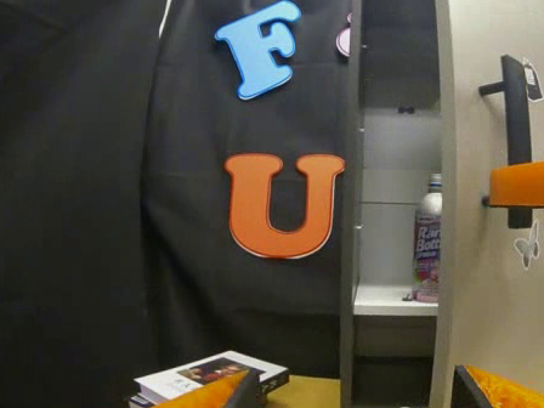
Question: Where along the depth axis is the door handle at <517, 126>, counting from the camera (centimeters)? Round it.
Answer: 23 cm

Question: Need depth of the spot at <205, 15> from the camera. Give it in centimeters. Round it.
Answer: 109 cm

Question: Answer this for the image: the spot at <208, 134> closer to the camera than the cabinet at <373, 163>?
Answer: Nope

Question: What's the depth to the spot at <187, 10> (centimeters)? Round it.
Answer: 109 cm

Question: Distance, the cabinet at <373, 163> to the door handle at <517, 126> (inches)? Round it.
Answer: 20 in

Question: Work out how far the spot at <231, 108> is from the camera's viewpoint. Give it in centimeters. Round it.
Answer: 104 cm

